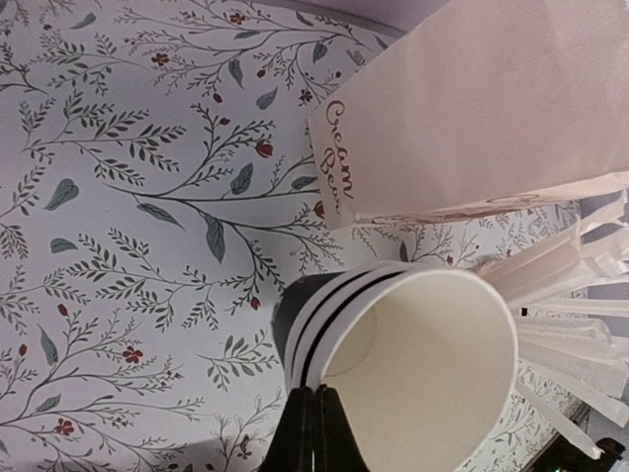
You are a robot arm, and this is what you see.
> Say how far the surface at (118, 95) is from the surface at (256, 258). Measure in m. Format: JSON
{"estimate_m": 0.183}
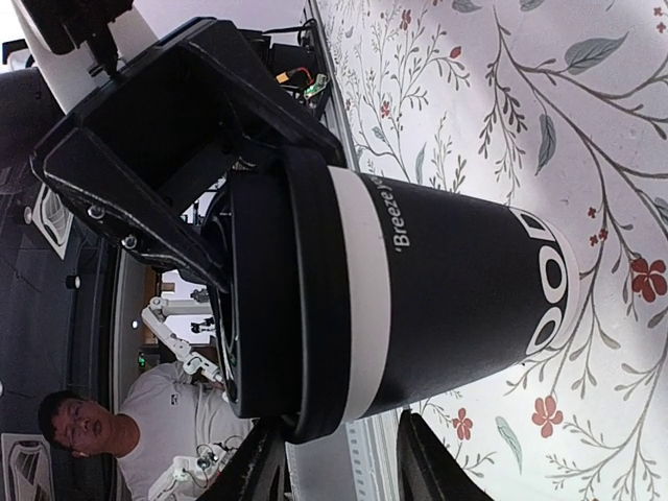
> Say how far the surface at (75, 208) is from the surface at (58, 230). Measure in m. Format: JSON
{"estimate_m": 3.891}
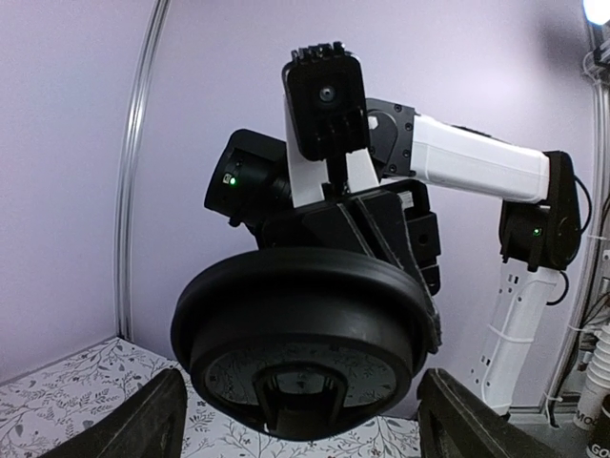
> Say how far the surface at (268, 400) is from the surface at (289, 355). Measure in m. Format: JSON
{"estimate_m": 0.027}
